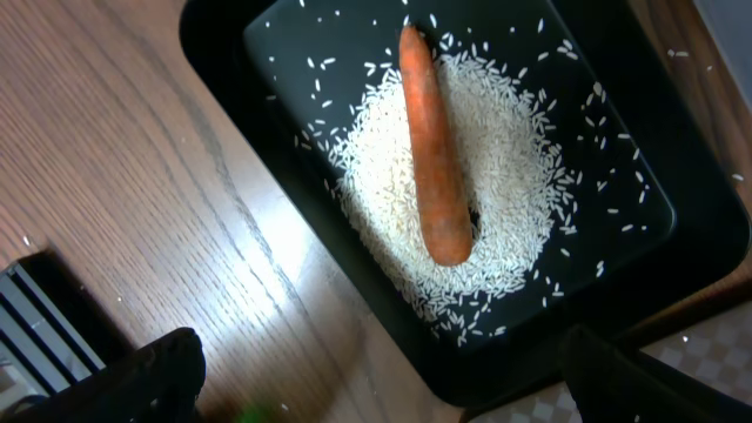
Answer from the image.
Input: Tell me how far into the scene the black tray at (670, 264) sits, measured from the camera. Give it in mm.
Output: 218
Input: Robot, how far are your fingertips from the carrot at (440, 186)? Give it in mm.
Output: 129
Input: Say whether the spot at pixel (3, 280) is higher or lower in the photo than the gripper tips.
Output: higher
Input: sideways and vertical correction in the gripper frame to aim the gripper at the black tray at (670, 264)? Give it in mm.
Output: right by 169, then down by 51
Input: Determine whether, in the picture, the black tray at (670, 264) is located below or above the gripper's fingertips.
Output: above
